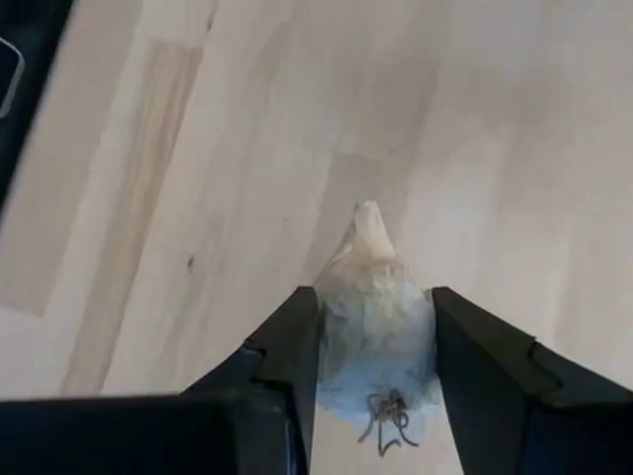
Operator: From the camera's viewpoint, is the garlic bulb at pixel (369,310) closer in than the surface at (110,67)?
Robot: Yes.
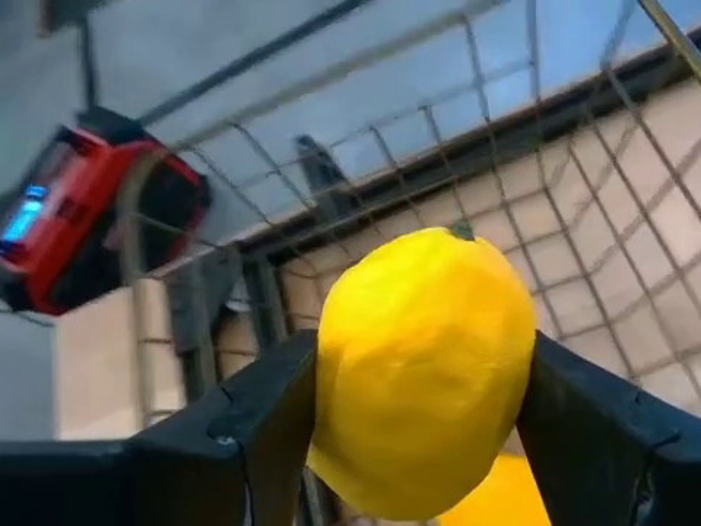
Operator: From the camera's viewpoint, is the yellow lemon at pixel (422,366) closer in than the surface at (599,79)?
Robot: Yes.
